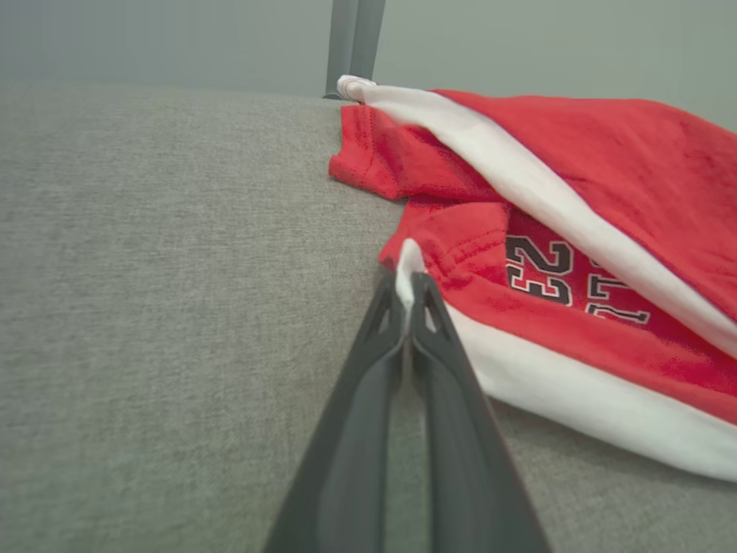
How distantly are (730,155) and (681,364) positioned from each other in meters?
0.09

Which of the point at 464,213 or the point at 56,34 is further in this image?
the point at 56,34

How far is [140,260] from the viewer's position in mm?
130

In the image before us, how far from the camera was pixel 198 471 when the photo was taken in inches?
3.68

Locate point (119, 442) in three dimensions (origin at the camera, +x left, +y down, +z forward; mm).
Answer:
(61, 41, 95)

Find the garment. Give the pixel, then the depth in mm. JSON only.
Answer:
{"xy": [633, 254], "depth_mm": 131}

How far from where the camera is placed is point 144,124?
19.1cm

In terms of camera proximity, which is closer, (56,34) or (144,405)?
(144,405)

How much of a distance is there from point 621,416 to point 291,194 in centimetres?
14.8

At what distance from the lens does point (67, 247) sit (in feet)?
0.42

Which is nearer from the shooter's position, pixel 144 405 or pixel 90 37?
pixel 144 405

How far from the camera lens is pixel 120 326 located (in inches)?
4.48

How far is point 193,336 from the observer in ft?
0.38

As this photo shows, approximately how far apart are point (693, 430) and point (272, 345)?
0.13 metres

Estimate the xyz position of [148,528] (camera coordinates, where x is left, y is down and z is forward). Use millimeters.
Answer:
(49, 56, 85)

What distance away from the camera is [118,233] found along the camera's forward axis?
136mm

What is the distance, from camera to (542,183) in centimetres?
14.6

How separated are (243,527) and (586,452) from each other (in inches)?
3.91
